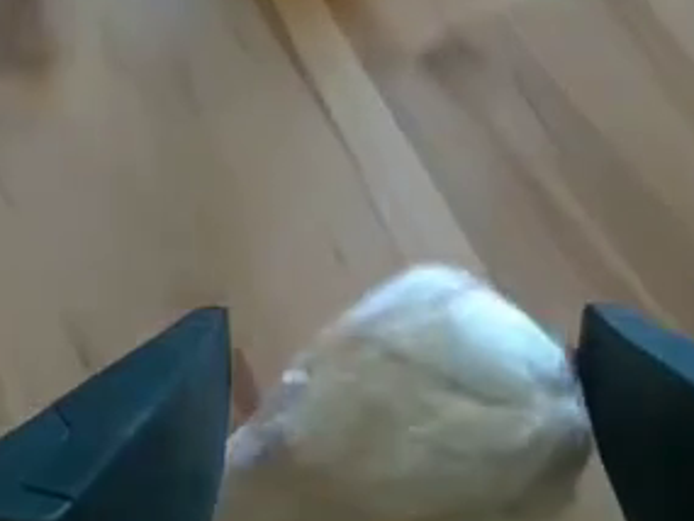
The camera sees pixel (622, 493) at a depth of 9.6 cm.
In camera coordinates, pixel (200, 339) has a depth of 9.1 cm.
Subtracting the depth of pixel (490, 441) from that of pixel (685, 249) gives 3.5 cm.
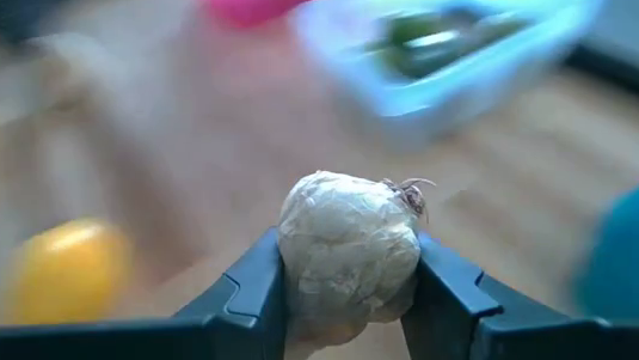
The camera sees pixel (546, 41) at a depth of 26.8 cm.
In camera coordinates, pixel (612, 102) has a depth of 29.9 cm.
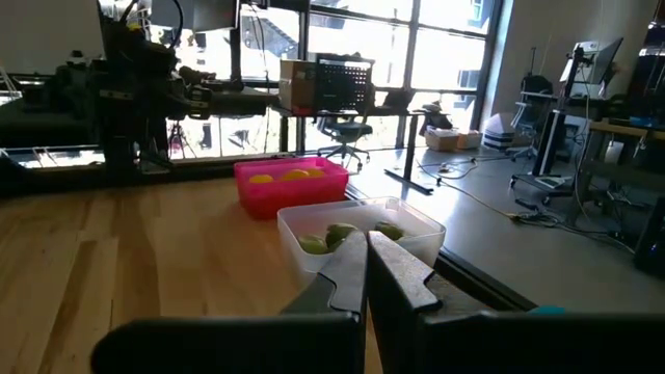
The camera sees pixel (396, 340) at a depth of 7.2 cm.
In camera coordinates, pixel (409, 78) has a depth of 459.3 cm.
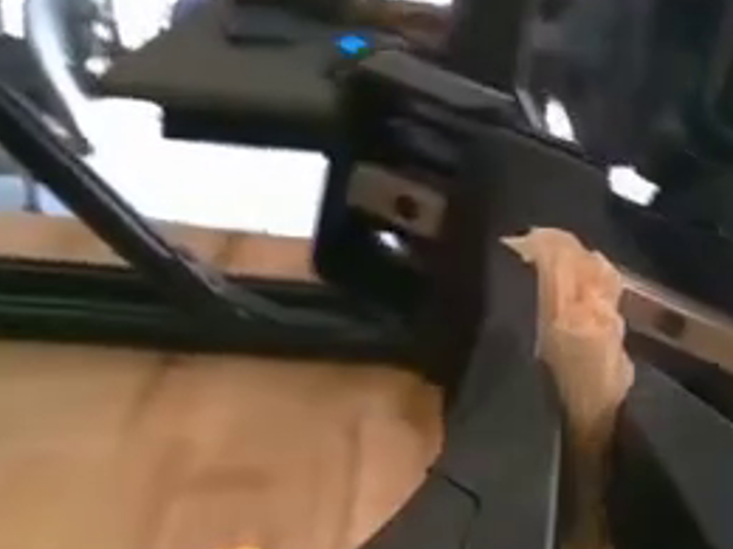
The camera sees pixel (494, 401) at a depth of 8.9 cm.
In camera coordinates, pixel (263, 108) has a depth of 88.3 cm.
